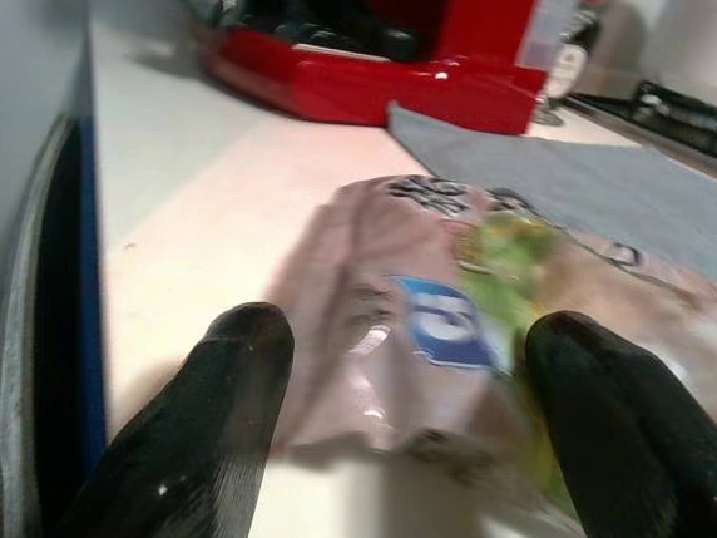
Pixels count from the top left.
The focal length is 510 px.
the bag at pixel x=469, y=306 depth: 11.8 cm
the point at x=543, y=233 to the bag at pixel x=469, y=306 dist: 5.1 cm
nearer to lens (the point at x=633, y=448 / the point at x=40, y=9): the point at x=633, y=448
